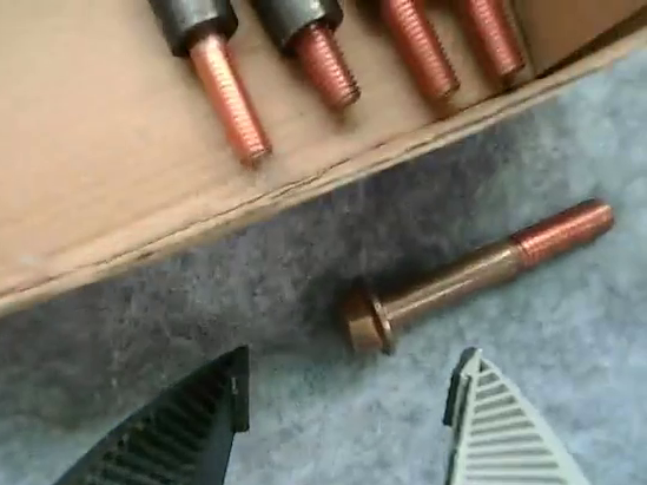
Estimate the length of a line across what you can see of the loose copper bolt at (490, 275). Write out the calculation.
Physical span ~ 6.6 cm
Edges: (346, 328), (598, 236)
Span in the image = sqrt((598 - 346)**2 + (328 - 236)**2) = 268 px
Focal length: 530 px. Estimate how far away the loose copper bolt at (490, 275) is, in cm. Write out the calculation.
Depth = focal length * physical span / span in the image = 530 * 6.6 / 268 = 13.1 cm
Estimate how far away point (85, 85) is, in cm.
12.2
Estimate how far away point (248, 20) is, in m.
0.12
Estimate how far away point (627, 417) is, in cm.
13.9
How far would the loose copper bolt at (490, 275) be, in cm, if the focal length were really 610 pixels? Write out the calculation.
Depth = focal length * physical span / span in the image = 610 * 6.6 / 268 = 15.0 cm
